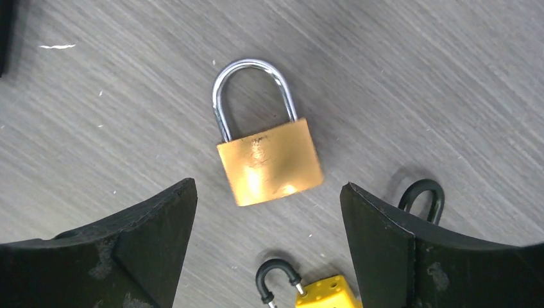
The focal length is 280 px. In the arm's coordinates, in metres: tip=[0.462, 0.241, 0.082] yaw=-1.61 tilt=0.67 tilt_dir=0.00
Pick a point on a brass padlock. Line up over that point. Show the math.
Brass padlock: at (269, 163)
Where the gripper would land: (271, 165)
Offset right in the picture ≈ -0.001 m
Offset up in the picture ≈ 0.001 m
Picture right, in the arm's axes = (cos(yaw), sin(yaw)) = (cos(-1.61), sin(-1.61)) = (-0.039, -0.999)
Picture up, in the arm's axes = (-sin(yaw), cos(yaw)) = (0.999, -0.039)
Move = offset right × picture right + offset up × picture up = -0.001 × (-0.039, -0.999) + 0.001 × (0.999, -0.039) = (0.001, 0.001) m
Target = tip + move = (0.462, 0.241) + (0.001, 0.001) = (0.463, 0.242) m
Distance to move = √(0.001² + 0.001²) = 0.001 m
Lined up already (within 0.02 m)? 0.001 < 0.02, so yes
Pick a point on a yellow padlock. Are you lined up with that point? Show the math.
Yellow padlock: at (327, 292)
Where the gripper would land: (271, 165)
Offset right in the picture ≈ 0.044 m
Offset up in the picture ≈ -0.106 m
Picture right, in the arm's axes = (cos(yaw), sin(yaw)) = (cos(-1.61), sin(-1.61)) = (-0.039, -0.999)
Picture up, in the arm's axes = (-sin(yaw), cos(yaw)) = (0.999, -0.039)
Move = offset right × picture right + offset up × picture up = 0.044 × (-0.039, -0.999) + (-0.106) × (0.999, -0.039) = (-0.108, -0.040) m
Target = tip + move = (0.462, 0.241) + (-0.108, -0.040) = (0.354, 0.201) m
Distance to move = √((-0.108)² + (-0.040)²) = 0.115 m
Lined up (within 0.02 m)? 0.115 ≥ 0.02, so no
